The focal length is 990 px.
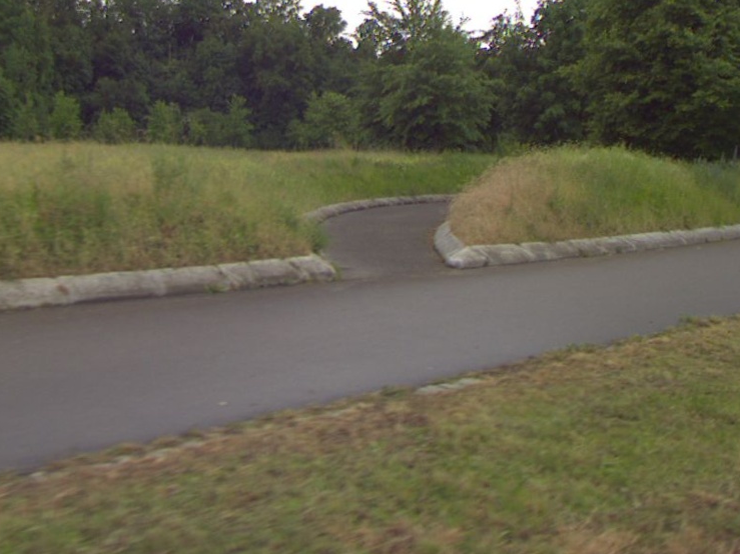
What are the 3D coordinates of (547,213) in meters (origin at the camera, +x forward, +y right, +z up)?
(15.33, 2.58, 0.93)

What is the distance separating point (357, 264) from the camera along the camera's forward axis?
12.4m

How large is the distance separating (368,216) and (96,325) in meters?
15.8

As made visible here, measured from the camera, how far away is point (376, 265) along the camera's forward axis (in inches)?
488

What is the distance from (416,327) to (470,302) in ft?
5.37

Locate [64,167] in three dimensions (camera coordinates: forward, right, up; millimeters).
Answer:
(10531, -3353, 1133)

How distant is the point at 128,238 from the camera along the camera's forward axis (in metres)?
9.54

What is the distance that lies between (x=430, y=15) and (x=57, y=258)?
3303 cm

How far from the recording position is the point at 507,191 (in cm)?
1584

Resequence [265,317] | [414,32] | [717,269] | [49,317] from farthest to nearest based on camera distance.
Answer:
[414,32] > [717,269] > [265,317] > [49,317]

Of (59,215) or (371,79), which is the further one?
(371,79)

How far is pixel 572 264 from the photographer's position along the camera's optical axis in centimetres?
1340

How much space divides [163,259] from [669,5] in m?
21.2

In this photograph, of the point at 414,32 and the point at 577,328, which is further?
the point at 414,32

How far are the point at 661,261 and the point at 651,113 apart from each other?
15.3 metres

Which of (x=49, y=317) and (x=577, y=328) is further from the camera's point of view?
(x=577, y=328)

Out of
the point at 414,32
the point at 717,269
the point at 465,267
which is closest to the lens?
the point at 465,267

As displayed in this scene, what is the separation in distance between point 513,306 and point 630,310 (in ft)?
3.65

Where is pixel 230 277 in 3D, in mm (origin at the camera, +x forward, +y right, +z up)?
(9920, -1406, -10)

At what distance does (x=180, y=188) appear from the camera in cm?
1100

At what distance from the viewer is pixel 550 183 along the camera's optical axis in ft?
54.2

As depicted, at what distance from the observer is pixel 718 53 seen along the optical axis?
1061 inches

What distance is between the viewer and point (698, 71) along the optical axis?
85.1 ft
